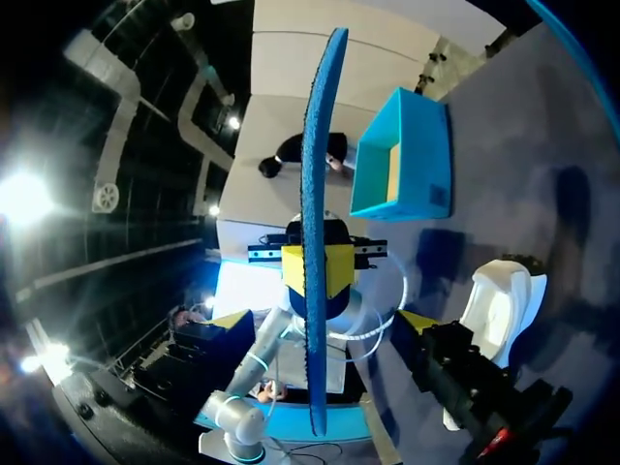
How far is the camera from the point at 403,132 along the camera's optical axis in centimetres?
36.2

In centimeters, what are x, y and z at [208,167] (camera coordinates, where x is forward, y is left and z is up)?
(437.8, 293.3, 181.1)

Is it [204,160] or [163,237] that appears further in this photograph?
[204,160]

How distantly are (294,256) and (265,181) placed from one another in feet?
6.390

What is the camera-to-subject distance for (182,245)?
411.0 centimetres

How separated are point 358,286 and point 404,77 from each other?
2.102 m

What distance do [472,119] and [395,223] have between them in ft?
1.390

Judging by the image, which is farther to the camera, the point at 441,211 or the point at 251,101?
the point at 251,101

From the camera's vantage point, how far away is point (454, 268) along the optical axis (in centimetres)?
35.2

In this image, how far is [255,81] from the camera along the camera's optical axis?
1649mm

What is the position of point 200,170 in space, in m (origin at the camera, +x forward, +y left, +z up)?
(4.124, 3.027, 1.666)

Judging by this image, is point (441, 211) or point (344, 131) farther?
point (344, 131)

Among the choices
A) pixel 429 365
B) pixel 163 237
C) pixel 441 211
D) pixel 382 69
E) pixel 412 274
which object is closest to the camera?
pixel 429 365

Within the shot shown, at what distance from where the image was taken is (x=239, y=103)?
3.951 meters

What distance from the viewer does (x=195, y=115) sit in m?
3.218

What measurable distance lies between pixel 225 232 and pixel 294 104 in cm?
155.8

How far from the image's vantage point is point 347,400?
85.39 inches

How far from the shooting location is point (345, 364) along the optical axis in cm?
81.8

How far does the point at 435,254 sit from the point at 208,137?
5.348 metres

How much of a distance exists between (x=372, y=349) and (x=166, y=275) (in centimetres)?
495.3

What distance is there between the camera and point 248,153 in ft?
6.258

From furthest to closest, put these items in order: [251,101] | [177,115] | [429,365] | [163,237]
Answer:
[163,237] → [177,115] → [251,101] → [429,365]

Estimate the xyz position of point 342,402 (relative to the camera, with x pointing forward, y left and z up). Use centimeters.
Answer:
(215.0, -25.6, -228.2)
